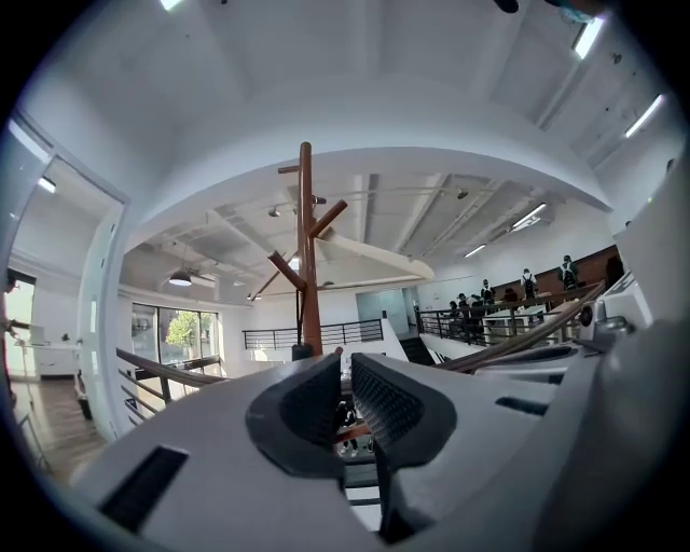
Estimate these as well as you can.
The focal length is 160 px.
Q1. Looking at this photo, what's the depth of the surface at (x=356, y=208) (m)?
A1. ~4.022 meters

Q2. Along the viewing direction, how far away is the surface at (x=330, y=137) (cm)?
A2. ~92.6 centimeters

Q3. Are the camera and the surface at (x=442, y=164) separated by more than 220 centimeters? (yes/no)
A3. no

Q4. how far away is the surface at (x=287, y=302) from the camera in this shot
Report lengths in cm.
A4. ~653.9 centimeters

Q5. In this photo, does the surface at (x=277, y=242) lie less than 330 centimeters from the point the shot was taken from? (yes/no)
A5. no

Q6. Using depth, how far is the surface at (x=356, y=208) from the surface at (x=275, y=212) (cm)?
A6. ~220.9 centimeters

